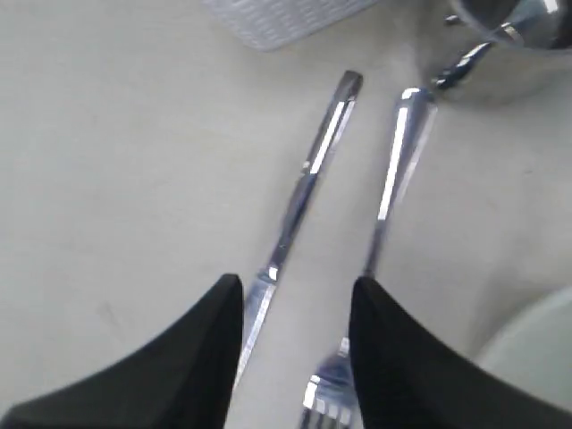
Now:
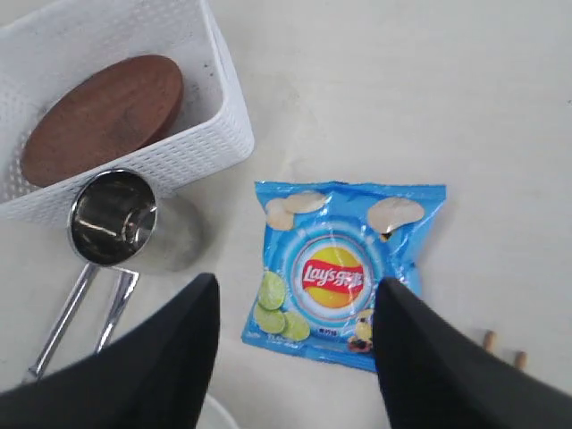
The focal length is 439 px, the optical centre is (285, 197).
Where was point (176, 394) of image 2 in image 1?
on the gripper
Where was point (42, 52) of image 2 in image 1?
out of view
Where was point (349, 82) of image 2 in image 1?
out of view
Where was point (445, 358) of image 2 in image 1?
on the gripper
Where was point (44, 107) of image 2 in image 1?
out of view
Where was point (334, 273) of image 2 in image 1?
out of view
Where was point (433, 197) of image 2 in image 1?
out of view
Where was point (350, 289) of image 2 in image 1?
out of view
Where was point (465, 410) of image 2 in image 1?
on the gripper
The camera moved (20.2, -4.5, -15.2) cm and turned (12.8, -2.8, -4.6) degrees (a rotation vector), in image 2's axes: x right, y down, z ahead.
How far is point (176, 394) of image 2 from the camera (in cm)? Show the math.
Same point in image 1: it moves with the camera, so can't triangulate
Depth ~ 8.2 cm
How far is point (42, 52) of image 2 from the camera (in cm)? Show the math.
Same point in image 1: out of view, so can't triangulate
Depth ~ 38.3 cm
